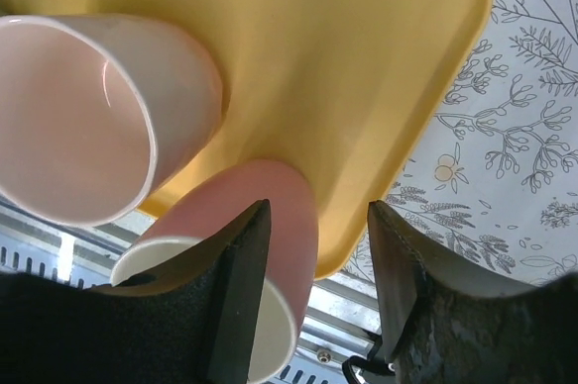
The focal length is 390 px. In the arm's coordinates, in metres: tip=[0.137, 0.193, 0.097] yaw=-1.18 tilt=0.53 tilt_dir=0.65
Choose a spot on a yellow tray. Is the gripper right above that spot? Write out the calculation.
Yellow tray: pixel (340, 26)
Spot straight below the gripper: (342, 141)
Gap right in the image: about -0.002 m
Gap up in the image: about 0.064 m
Image right, in the arm's axes = (cos(yaw), sin(yaw)) = (cos(-1.18), sin(-1.18)) = (0.381, -0.925)
Image up, in the arm's axes = (-sin(yaw), cos(yaw)) = (0.925, 0.381)
Move = gap right * image right + gap up * image up = -0.002 * (0.381, -0.925) + 0.064 * (0.925, 0.381) = (0.058, 0.026) m
New position = tip + move = (0.137, 0.193) + (0.058, 0.026) = (0.195, 0.219) m
Length of the move = sqrt(0.058^2 + 0.026^2) = 0.064 m
Lined up (within 0.02 m)? 0.064 >= 0.02, so no
